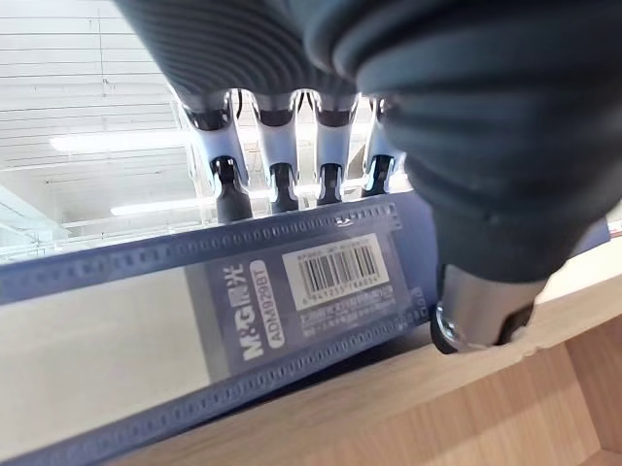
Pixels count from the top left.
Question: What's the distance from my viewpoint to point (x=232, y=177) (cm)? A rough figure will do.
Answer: Roughly 13 cm

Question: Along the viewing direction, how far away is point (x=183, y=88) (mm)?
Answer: Roughly 76 mm

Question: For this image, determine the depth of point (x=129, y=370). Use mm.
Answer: Roughly 62 mm

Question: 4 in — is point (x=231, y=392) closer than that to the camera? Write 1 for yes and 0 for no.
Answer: 1

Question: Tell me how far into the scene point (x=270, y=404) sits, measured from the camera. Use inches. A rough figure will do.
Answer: Roughly 3 in

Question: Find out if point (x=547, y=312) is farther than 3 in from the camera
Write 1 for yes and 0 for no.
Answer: 1

